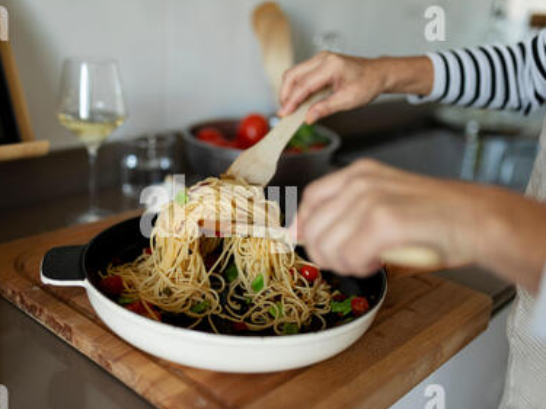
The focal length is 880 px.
Please tell me the depth of the wooden cutting board at (251, 396) as seen from the camera. (Unit: millimetres) Just the number.
777
Please tell me the depth of the wooden spatula at (270, 147) as seen from the camera. (Unit: millimetres) Just the number.
963
Please tell me the depth of the bowl of tomatoes at (248, 133) as seen from the camera. (Unit: millimetres) Just the number.
1280
Please tell me the depth of the drinking glass at (91, 114) as seen from the camera. (Unit: millimetres) Just the number.
1079
Please tell me the depth of the point at (398, 219) as seen from the camera. (Unit: millimetres) Just the number.
665
Please tell me the depth of the point at (57, 345) as seen from the camera. (Unit: millimetres) Just the number.
867
Estimate depth: the point at (283, 342). (Unit: millimetres) Just the number.
761
